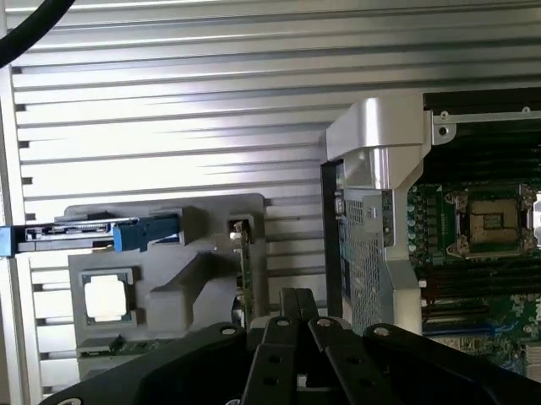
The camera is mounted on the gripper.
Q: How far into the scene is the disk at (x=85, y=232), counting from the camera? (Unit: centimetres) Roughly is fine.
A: 21 centimetres or so.
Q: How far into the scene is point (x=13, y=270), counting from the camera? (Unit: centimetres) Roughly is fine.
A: 37 centimetres or so.
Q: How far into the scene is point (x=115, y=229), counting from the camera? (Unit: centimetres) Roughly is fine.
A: 20 centimetres or so.
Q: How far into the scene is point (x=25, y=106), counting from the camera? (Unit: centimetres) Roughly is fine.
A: 36 centimetres or so.
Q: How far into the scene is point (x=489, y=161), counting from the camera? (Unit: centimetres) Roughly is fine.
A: 35 centimetres or so.
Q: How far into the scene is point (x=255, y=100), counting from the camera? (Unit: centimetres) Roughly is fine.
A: 36 centimetres or so.
